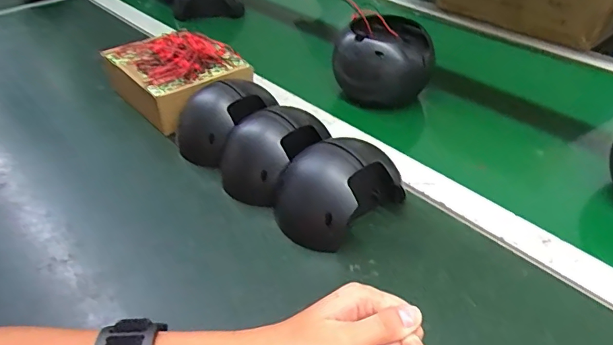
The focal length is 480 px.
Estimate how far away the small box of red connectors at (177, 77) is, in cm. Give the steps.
Edges: (129, 104), (221, 42)
Physical size ≈ 14.4 cm
Size in pixels = √((221 − 129)² + (104 − 42)²) = 111 px
Depth = focal length × physical size / size in pixels = 480 × 14.4 / 111 = 62.3 cm
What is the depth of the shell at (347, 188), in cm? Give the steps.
Edges: (280, 229), (384, 152)
Physical size ≈ 12.2 cm
Size in pixels = √((384 − 280)² + (229 − 152)²) = 129 px
Depth = focal length × physical size / size in pixels = 480 × 12.2 / 129 = 45.4 cm
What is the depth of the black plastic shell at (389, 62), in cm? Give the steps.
Edges: (332, 61), (435, 61)
Physical size ≈ 14.1 cm
Size in pixels = 435 − 332 = 103 px
Depth = focal length × physical size / size in pixels = 480 × 14.1 / 103 = 65.7 cm
